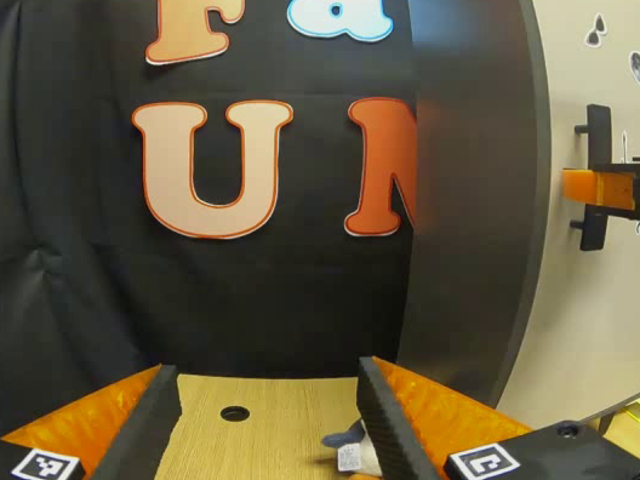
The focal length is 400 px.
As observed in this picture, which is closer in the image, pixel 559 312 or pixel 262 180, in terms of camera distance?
pixel 559 312

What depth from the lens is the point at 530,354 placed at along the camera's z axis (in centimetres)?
36.1

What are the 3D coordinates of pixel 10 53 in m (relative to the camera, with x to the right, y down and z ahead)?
(-0.667, -0.445, 0.546)

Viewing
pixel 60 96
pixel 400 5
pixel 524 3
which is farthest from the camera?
pixel 400 5

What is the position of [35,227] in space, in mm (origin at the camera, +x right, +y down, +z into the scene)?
(-596, -12, 661)

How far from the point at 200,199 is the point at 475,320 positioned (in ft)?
1.874

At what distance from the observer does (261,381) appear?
33.10 inches

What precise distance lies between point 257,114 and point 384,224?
359 mm

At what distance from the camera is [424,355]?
59.3cm

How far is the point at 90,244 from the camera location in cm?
74.7

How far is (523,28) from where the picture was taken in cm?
28.1

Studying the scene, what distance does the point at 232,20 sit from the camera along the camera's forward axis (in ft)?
2.241

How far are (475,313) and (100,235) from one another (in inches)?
29.46

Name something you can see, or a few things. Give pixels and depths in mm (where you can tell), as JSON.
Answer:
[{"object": "small penguin plush", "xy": [363, 457], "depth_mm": 494}, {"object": "cabinet", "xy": [470, 150], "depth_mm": 446}, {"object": "handle", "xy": [599, 136]}]

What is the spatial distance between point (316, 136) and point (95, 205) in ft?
1.667

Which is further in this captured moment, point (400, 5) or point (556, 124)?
point (400, 5)

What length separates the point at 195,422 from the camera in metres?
0.655

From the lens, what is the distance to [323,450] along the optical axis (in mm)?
611
